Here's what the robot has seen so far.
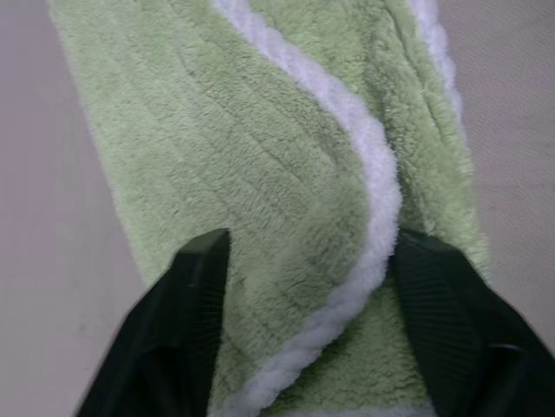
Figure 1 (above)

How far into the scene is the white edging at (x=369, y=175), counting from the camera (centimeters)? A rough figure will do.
9
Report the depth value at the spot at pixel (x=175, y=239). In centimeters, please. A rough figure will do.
13
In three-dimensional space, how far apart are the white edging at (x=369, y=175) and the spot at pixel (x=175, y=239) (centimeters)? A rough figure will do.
8
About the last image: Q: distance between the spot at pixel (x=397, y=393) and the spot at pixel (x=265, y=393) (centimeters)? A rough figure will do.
3
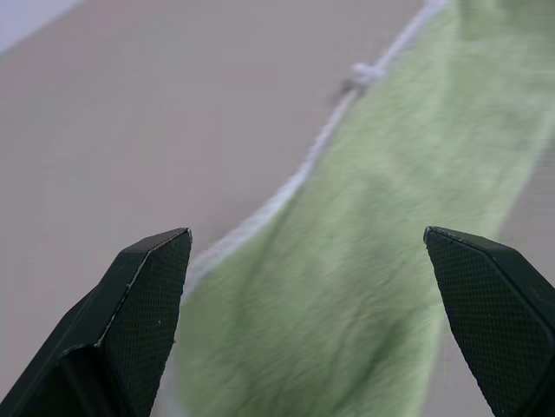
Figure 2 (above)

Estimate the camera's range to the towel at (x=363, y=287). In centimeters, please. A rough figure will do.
15
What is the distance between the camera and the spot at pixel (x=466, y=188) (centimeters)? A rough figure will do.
17
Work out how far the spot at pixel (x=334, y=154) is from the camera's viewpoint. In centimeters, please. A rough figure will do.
21
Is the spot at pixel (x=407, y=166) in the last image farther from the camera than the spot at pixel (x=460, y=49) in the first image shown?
Yep
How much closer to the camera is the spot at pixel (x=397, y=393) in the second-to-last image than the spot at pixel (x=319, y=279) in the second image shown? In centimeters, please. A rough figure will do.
8
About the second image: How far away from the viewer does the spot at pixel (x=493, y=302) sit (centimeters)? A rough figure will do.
7
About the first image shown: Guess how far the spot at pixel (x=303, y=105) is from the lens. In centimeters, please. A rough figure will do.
10
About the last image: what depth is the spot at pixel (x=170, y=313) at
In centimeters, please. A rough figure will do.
9
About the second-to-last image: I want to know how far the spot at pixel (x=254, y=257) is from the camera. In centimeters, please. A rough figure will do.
10
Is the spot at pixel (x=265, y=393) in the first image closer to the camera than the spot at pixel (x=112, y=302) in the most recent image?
Nope
